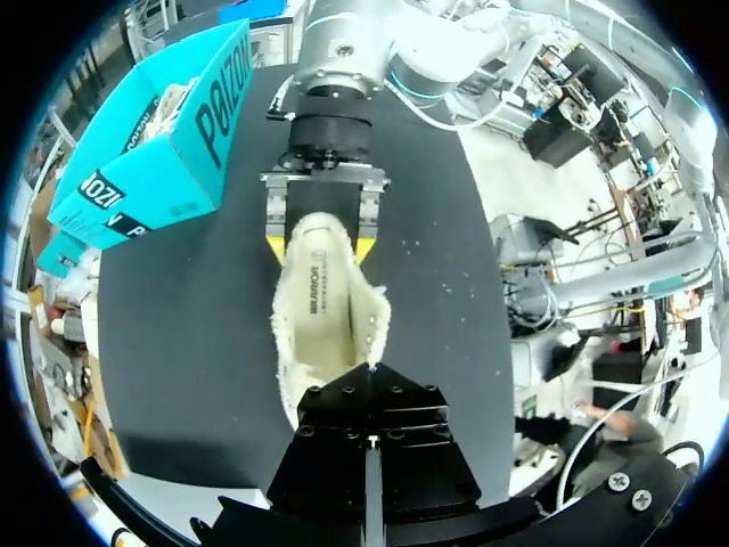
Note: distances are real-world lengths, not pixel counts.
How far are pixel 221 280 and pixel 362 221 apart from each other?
7.29 inches

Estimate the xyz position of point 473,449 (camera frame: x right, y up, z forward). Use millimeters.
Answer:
(159, -264, 281)

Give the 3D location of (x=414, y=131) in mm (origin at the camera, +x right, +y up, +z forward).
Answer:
(79, 271, 377)

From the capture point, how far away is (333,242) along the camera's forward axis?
0.256 metres

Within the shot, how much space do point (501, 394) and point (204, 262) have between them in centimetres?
46.9

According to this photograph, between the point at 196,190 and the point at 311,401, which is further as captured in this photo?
the point at 196,190

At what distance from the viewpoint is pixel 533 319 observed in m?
0.912

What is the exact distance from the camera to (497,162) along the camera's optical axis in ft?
4.943

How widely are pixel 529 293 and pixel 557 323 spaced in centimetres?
26.2

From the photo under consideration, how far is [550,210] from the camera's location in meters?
1.590

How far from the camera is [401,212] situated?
1.079 ft

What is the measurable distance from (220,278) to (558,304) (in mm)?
1133

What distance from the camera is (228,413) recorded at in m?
0.222

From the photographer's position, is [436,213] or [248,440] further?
[436,213]

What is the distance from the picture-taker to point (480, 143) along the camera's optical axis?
1508 millimetres

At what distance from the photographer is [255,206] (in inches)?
11.09

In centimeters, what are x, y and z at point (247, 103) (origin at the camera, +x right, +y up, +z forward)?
(-22.8, 32.6, 31.3)

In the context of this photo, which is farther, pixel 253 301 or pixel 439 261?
pixel 439 261

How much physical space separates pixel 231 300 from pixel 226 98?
28.9cm

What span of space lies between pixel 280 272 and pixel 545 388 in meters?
1.778

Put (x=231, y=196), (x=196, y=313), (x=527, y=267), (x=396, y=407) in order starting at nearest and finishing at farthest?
(x=396, y=407) → (x=196, y=313) → (x=231, y=196) → (x=527, y=267)

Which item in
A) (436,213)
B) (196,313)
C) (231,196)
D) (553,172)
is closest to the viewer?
(196,313)

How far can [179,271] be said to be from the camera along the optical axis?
24.0 cm
